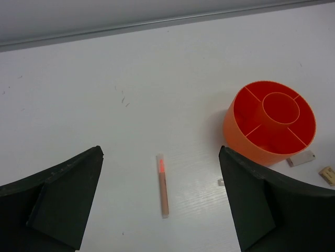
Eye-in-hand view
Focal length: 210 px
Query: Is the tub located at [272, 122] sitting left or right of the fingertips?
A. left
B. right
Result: B. right
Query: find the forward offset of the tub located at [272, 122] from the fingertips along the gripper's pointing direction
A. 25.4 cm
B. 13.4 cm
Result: B. 13.4 cm
